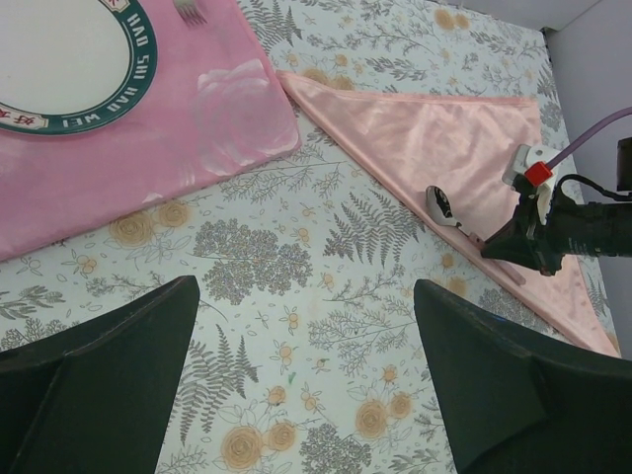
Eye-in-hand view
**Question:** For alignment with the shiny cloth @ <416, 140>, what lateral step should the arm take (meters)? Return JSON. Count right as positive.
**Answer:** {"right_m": 0.150}

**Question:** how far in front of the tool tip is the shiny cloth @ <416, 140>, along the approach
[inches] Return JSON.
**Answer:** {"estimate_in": 14.6}

